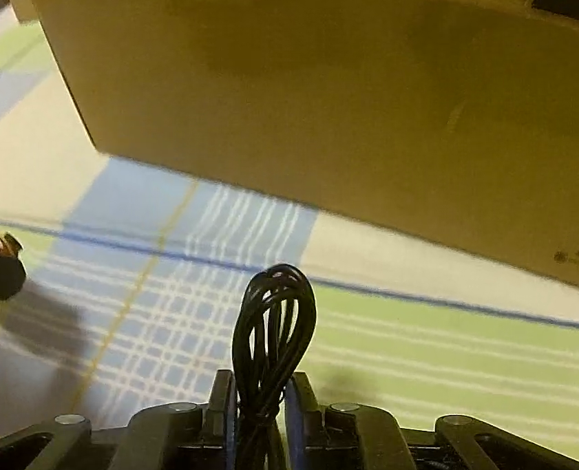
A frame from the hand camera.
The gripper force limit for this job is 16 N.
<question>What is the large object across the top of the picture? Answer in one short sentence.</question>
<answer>It looks like a brown cardboard box.</answer>
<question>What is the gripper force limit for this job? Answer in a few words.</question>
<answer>16 N</answer>
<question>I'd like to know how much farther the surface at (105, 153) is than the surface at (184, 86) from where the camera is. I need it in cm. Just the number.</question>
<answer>8.0</answer>
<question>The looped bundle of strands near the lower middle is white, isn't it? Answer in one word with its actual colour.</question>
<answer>Black</answer>
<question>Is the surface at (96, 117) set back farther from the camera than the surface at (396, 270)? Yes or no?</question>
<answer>Yes</answer>
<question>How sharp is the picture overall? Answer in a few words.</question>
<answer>Somewhat soft and blurry</answer>
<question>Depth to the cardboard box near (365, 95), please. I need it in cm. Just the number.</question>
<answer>19.9</answer>
